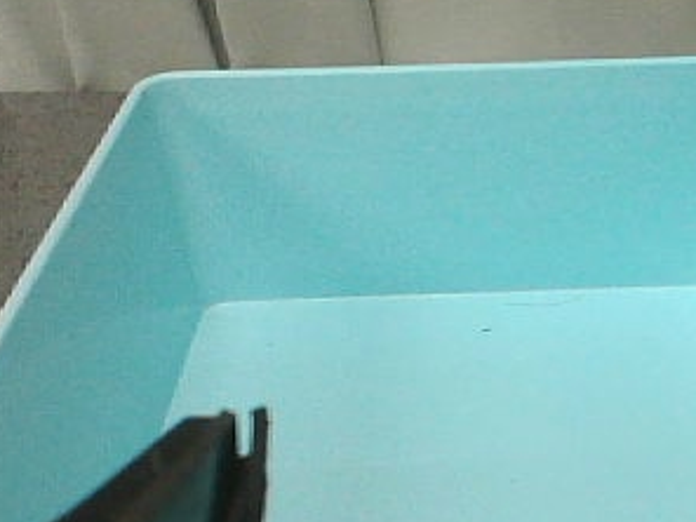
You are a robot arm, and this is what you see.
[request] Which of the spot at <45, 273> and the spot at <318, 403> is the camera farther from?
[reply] spot at <318, 403>
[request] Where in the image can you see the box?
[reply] <490, 196>
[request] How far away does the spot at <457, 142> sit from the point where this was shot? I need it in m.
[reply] 0.436
